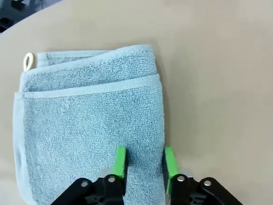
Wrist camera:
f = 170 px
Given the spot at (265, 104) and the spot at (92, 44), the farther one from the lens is the spot at (92, 44).
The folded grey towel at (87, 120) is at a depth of 0.169 m.
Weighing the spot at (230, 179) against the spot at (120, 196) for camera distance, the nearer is the spot at (120, 196).
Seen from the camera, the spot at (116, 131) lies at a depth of 0.151 m.
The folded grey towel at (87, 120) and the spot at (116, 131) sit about 0.036 m from each other.
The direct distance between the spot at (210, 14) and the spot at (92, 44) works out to 0.128 m.
